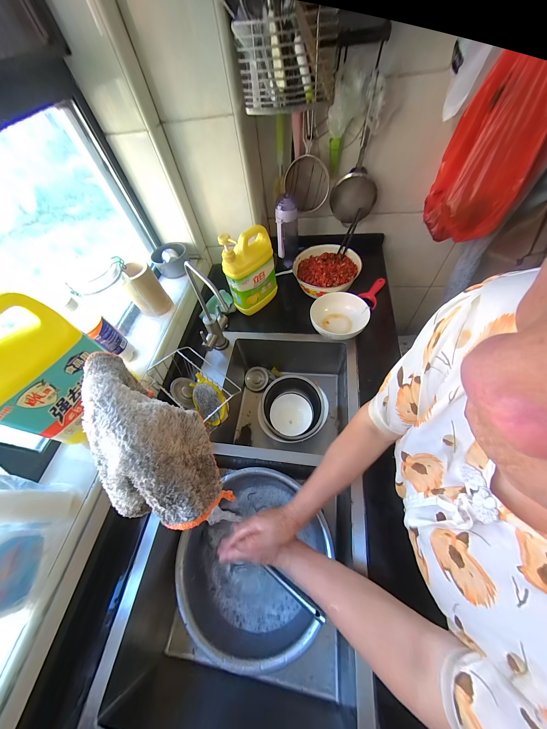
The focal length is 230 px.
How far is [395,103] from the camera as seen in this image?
0.565 m

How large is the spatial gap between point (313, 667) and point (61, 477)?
636mm

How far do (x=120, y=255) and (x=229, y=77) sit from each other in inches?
21.03

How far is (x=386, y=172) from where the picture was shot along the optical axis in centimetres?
67.9

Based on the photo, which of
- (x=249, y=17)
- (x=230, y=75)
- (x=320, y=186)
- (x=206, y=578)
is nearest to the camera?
(x=249, y=17)

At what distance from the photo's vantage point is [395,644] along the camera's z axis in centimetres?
27.5

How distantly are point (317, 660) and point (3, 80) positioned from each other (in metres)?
1.302

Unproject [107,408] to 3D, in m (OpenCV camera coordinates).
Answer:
(-0.153, 0.040, 0.215)

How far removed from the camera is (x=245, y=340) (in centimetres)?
70.4

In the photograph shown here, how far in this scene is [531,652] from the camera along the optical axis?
17.2cm

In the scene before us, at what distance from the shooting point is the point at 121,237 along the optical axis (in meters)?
0.714

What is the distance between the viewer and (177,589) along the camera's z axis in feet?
1.614

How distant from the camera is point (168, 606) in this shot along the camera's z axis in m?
0.605

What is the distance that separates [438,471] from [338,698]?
547mm

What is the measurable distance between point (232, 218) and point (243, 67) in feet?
1.017

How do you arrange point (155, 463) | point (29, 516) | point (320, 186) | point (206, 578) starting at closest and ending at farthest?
point (155, 463)
point (29, 516)
point (206, 578)
point (320, 186)

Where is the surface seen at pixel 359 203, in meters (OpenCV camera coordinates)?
(0.267, -0.499, 0.727)

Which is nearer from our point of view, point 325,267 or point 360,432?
point 360,432

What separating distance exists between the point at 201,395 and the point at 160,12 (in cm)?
86.1

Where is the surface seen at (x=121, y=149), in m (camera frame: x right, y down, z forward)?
(-0.369, -0.522, 0.567)

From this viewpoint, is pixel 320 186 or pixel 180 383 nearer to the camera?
pixel 180 383

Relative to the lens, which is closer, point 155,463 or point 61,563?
point 155,463

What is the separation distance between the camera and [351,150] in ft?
2.042
